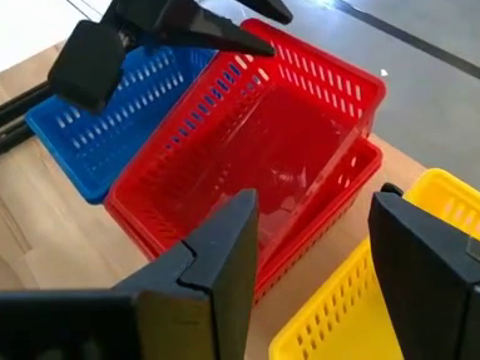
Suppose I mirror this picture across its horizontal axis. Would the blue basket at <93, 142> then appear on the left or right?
left
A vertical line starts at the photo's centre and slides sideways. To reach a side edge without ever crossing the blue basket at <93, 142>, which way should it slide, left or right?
right
